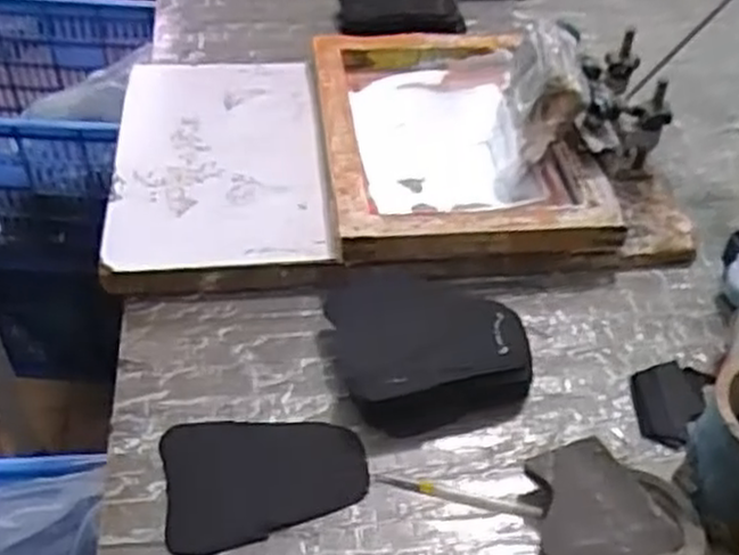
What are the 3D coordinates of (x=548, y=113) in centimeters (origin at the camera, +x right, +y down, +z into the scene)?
(16.7, -15.3, 79.3)

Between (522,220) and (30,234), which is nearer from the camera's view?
(522,220)

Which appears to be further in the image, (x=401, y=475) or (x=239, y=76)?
(x=239, y=76)

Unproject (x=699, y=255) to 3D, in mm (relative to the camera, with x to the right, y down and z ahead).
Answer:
(321, -21, 821)

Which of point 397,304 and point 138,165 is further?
point 138,165

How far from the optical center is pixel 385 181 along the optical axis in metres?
0.84

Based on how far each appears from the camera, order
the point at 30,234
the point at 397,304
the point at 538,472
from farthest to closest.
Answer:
the point at 30,234, the point at 397,304, the point at 538,472

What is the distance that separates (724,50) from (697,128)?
16.4cm

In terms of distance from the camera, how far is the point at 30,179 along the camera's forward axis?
1326 mm

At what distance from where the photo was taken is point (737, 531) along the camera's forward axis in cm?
58.6

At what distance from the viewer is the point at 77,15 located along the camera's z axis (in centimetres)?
152.1

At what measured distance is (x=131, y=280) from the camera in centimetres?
74.2

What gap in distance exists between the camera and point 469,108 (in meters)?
0.92

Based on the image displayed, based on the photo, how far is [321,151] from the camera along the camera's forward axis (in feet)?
2.83

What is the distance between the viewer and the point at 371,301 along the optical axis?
30.08 inches

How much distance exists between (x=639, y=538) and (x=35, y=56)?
55.21 inches

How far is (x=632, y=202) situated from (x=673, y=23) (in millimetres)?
517

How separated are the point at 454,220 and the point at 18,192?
85.9 cm

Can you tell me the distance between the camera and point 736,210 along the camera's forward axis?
0.86 meters

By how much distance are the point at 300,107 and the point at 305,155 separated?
0.10 metres

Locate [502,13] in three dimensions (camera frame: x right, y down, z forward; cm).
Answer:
(18.6, -36.9, 118.4)

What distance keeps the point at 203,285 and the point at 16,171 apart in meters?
0.70

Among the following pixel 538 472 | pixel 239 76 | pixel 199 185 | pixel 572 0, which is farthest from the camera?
pixel 572 0
